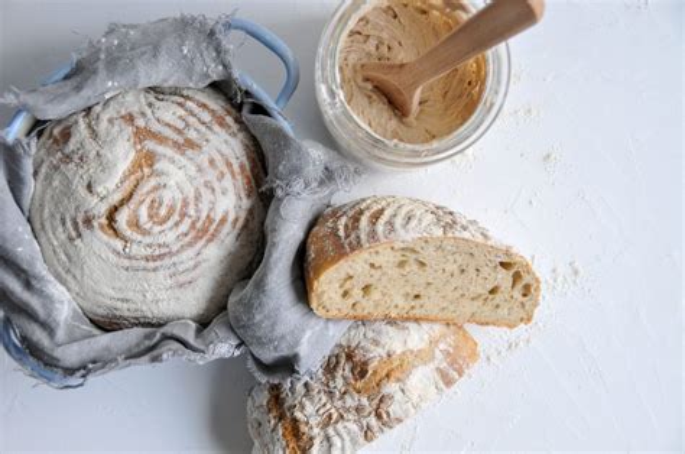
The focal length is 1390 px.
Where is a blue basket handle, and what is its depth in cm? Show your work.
Location: (283, 58)
Edges: (249, 20), (292, 133)
Apparent size = √((292 - 249)² + (133 - 20)²) = 121 px
Actual size ≈ 10.3 cm
Depth = focal length × actual size / apparent size = 1390 × 10.3 / 121 = 118.3 cm
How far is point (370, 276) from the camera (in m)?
1.182
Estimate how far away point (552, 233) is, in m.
1.323
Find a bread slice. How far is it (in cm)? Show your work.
Location: (415, 266)
Edges: (308, 249), (539, 287)
Apparent size = √((539 - 308)² + (287 - 249)²) = 234 px
Actual size ≈ 20.1 cm
Depth = focal length × actual size / apparent size = 1390 × 20.1 / 234 = 119.4 cm
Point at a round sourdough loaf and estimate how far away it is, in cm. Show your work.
Location: (149, 204)
Edges: (106, 326), (190, 88)
Apparent size = √((190 - 106)² + (326 - 88)²) = 252 px
Actual size ≈ 21.1 cm
Depth = focal length × actual size / apparent size = 1390 × 21.1 / 252 = 116.4 cm
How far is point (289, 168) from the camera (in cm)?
117.1
